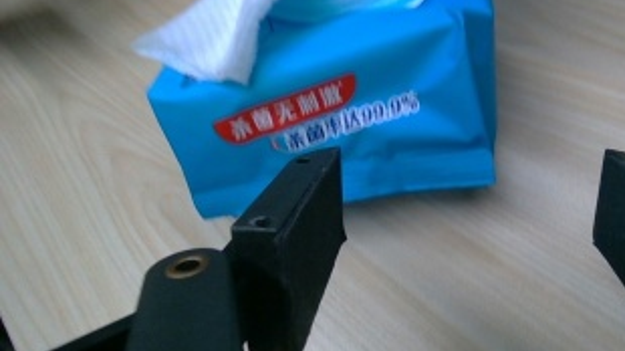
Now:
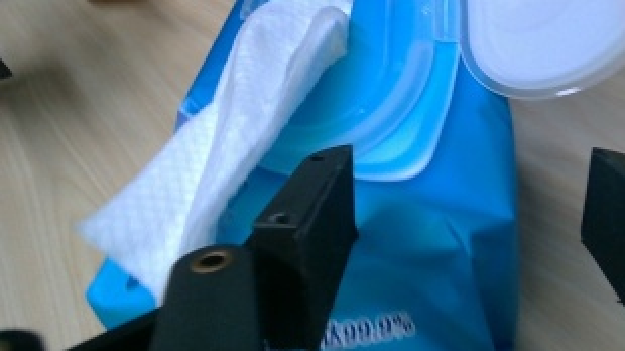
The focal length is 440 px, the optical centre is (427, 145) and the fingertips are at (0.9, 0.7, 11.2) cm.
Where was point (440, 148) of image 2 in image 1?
out of view
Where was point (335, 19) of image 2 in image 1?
out of view
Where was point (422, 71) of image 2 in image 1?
out of view
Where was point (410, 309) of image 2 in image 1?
[417, 90]
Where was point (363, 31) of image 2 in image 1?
out of view
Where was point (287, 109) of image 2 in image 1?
out of view
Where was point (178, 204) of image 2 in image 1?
[222, 26]
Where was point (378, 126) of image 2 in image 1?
out of view
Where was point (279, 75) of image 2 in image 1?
out of view
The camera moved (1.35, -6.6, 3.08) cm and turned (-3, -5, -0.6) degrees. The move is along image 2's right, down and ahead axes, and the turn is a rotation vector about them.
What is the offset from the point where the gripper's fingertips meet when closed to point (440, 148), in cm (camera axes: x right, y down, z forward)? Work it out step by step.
Match in image 1: out of view, so can't triangulate
Depth ≈ 11.6 cm
Right of the camera = (x - centre x) * depth / focal length = (440 - 427) * 11.6 / 440 = 0.3 cm
Down from the camera = (y - centre y) * depth / focal length = (148 - 145) * 11.6 / 440 = 0.1 cm
Offset = (right, down, depth) - fingertips = (0.3, 0.1, 11.6) - (0.9, 0.7, 11.2) = (-0.6, -0.6, 0.4) cm
Is that point where the fingertips would close? maybe
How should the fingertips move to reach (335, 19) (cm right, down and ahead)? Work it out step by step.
Match in image 1: out of view, so can't triangulate
Depth ≈ 14.8 cm
Right of the camera = (x - centre x) * depth / focal length = (335 - 427) * 14.8 / 440 = -3.1 cm
Down from the camera = (y - centre y) * depth / focal length = (19 - 145) * 14.8 / 440 = -4.2 cm
Offset = (right, down, depth) - fingertips = (-3.1, -4.2, 14.8) - (0.9, 0.7, 11.2) = (-4.0, -4.9, 3.6) cm
Is that point where the fingertips would close? no
